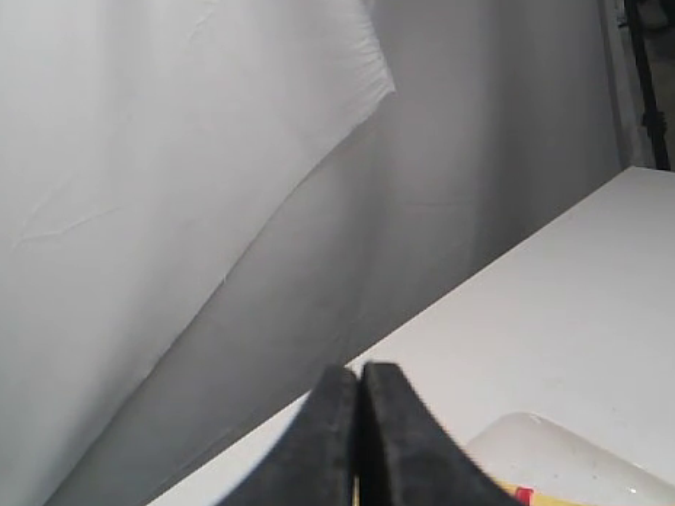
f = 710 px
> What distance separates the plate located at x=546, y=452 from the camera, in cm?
58 cm.
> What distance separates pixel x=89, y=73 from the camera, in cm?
76 cm.
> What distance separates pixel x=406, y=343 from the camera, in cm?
78 cm.
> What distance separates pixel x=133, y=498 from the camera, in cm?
94 cm.
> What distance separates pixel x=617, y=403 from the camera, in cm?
60 cm.
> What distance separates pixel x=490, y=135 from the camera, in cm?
107 cm.
